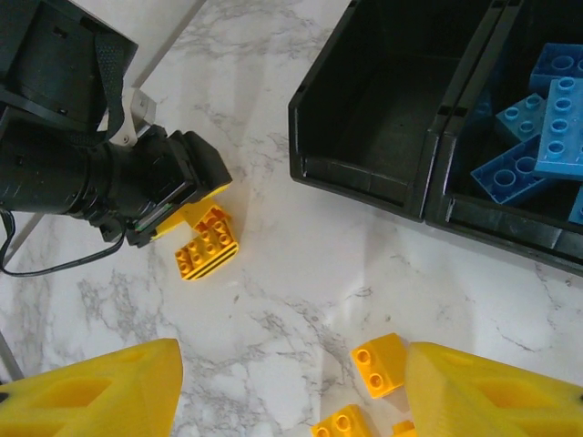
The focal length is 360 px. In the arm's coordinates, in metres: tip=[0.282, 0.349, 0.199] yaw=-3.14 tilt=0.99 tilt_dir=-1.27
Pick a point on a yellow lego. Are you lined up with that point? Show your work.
Yellow lego: pixel (380, 364)
Going straight down, the gripper lands at: (397, 391)
Offset right in the image ≈ -0.008 m
Offset up in the image ≈ 0.016 m
Image right, in the arm's axes = (cos(yaw), sin(yaw)) = (cos(-3.14), sin(-3.14)) = (-1.000, -0.002)
Image up, in the arm's axes = (-sin(yaw), cos(yaw)) = (0.002, -1.000)
Move = offset right × image right + offset up × image up = -0.008 × (-1.000, -0.002) + 0.016 × (0.002, -1.000) = (0.008, -0.016) m
New position = tip + move = (0.282, 0.349) + (0.008, -0.016) = (0.290, 0.333) m
Length of the move = √(0.008² + (-0.016)²) = 0.018 m
Lined up (within 0.02 m)? 0.018 < 0.02, so yes
